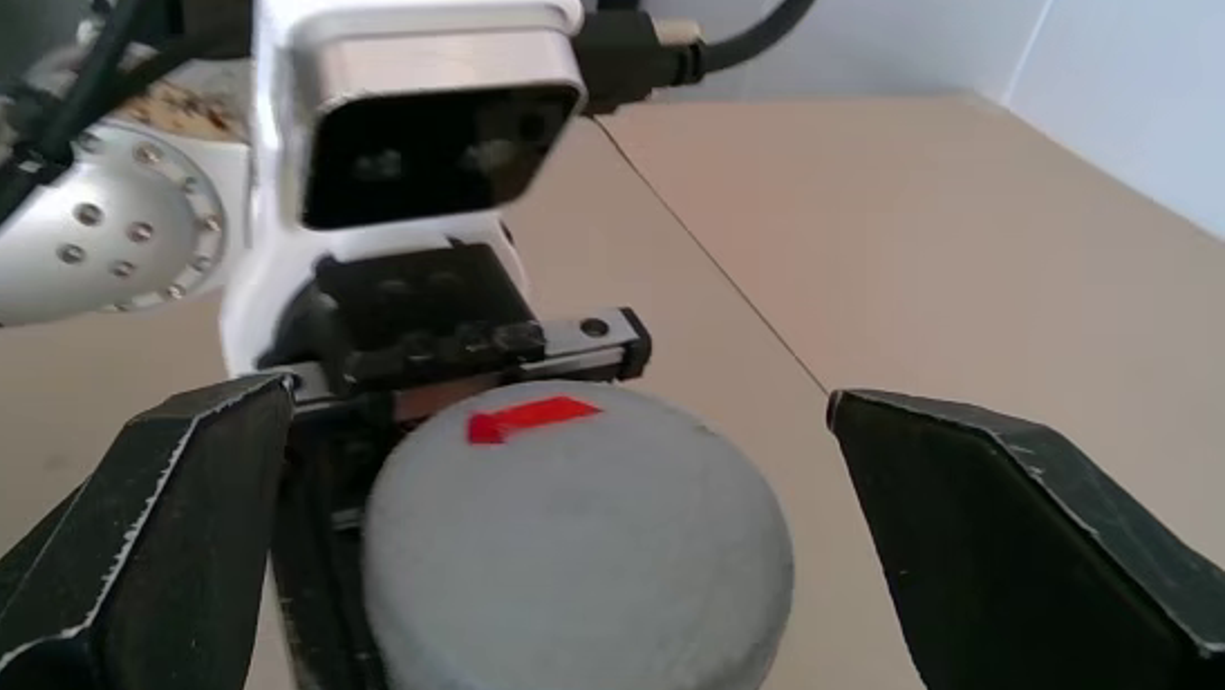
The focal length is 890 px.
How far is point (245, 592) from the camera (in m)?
0.083
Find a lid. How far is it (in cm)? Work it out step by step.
Pixel: (581, 554)
Edges: (366, 572), (791, 572)
Size in pixels = 791 - 366 = 425 px
Real size: about 4.5 cm
Distance = focal length * real size / size in pixels = 890 * 4.5 / 425 = 9.4 cm
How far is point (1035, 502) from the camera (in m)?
0.069
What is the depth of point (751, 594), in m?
0.090
